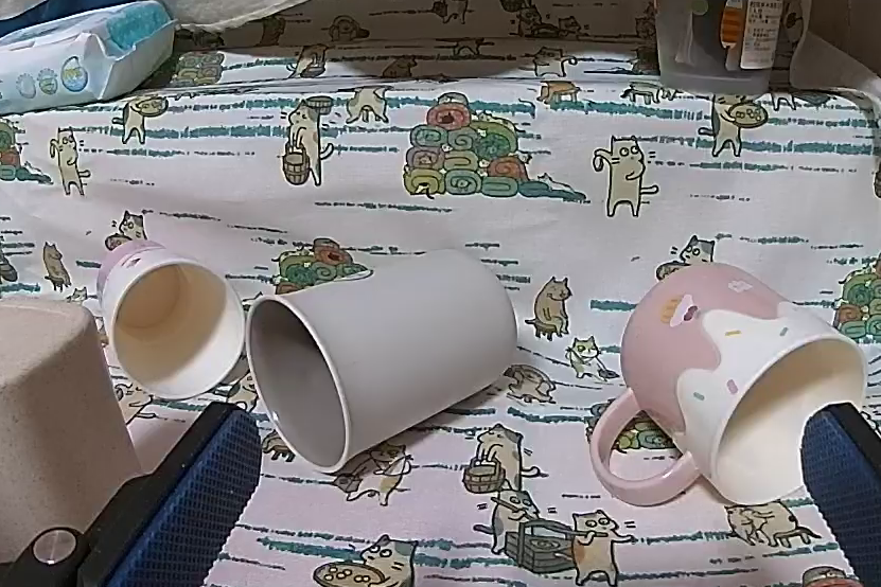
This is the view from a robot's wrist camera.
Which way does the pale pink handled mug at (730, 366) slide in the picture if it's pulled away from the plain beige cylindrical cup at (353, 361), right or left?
Right

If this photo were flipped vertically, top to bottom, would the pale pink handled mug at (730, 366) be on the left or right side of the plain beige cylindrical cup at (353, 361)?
Right

